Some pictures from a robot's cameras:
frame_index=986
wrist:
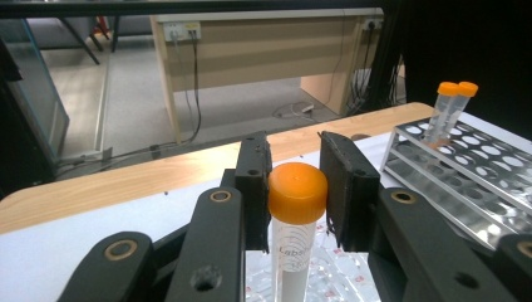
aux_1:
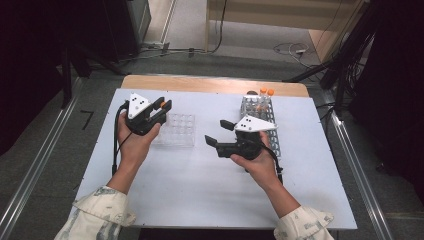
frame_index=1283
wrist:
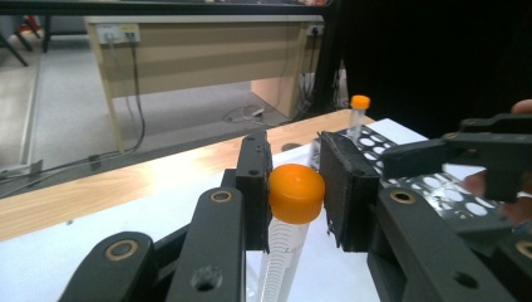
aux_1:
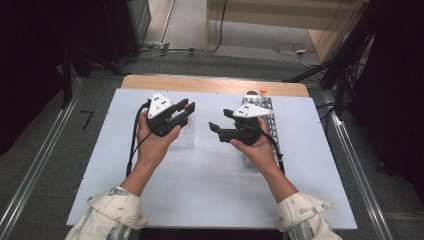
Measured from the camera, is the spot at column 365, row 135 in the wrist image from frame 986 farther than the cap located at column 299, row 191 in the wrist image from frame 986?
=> Yes
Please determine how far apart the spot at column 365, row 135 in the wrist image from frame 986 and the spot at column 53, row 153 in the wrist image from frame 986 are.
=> About 143.1 centimetres
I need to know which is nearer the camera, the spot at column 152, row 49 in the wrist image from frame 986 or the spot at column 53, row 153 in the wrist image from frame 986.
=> The spot at column 53, row 153 in the wrist image from frame 986
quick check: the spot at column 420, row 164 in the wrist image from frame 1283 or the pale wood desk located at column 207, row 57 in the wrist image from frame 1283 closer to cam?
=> The spot at column 420, row 164 in the wrist image from frame 1283
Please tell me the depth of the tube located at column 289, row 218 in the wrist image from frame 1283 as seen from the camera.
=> About 8.8 centimetres
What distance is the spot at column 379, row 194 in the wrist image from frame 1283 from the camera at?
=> About 6.9 centimetres
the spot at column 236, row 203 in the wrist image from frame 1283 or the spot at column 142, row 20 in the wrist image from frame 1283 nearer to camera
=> The spot at column 236, row 203 in the wrist image from frame 1283
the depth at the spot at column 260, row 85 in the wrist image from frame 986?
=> About 250.9 centimetres
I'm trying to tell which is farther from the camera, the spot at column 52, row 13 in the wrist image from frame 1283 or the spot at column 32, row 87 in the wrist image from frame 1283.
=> The spot at column 32, row 87 in the wrist image from frame 1283
